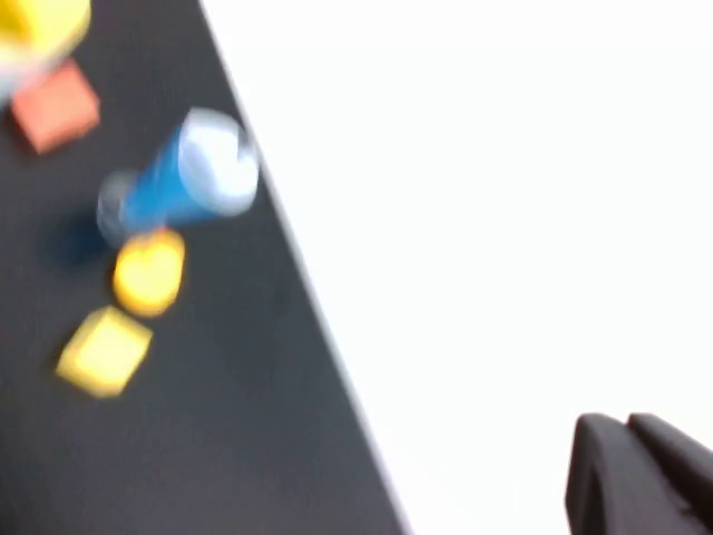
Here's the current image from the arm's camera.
Query: Depth estimate for the spot at pixel (79, 116), please. [cm] Leave out the unit.
Result: 48.5
Query: So how far away from us is the spot at pixel (293, 437) in this picture, in cm? Leave out the unit.
Result: 57.7
Query: how far away is the spot at pixel (26, 357) from the camera in this shot
[cm] Leave out the unit.
Result: 44.2
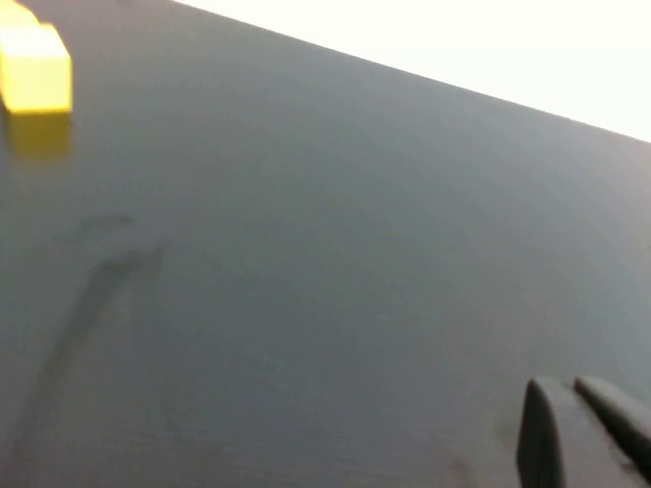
Query: Depth estimate for the spot at pixel (458, 337), please. [cm] Leave out the unit.
Result: 34.6
Query: So how far away from us is the spot at pixel (184, 363) in this picture, in cm? Leave out the unit.
Result: 28.3
Query: how far away is the spot at pixel (481, 150) from the camera in this shot
[cm] Leave out the unit.
Result: 51.7
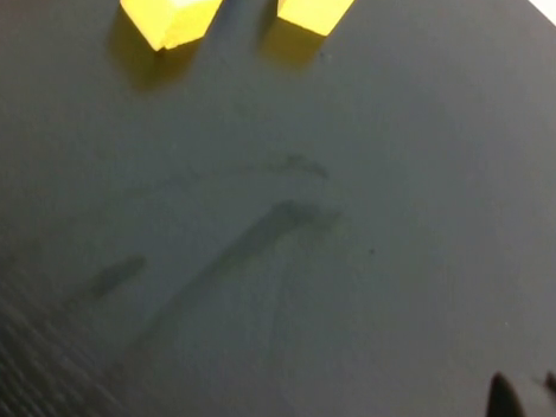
Query: Depth estimate for the spot at pixel (289, 25), please. [cm] Leave out the unit.
Result: 45.3
Query: So how far away from us is the spot at pixel (176, 372) in this picture, in cm? Leave out the unit.
Result: 30.8
Query: how far away is the spot at pixel (532, 344) from the camera in this shot
[cm] Leave out the unit.
Result: 42.4
